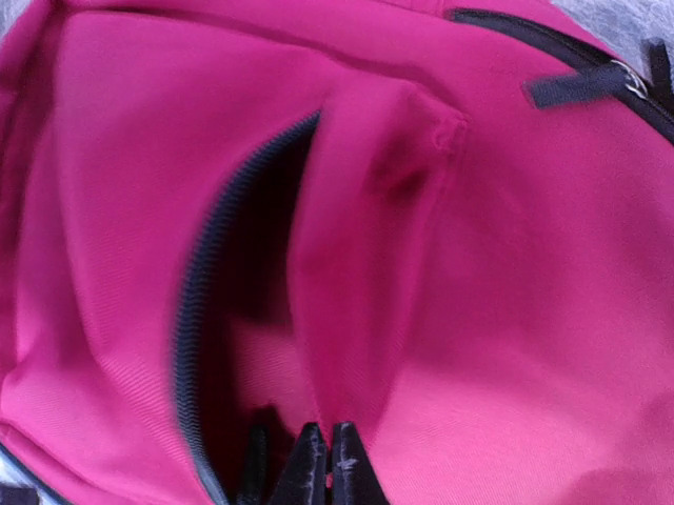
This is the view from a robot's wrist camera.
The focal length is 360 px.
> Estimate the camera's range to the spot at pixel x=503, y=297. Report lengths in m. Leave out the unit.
0.112
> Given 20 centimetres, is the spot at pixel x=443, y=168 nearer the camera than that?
Yes.
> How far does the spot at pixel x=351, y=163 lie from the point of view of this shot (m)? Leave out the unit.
0.090
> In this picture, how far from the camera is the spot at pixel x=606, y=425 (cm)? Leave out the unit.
10.3
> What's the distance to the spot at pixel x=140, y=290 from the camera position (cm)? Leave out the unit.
9.8
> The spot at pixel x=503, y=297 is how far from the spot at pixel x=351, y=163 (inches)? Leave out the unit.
2.7
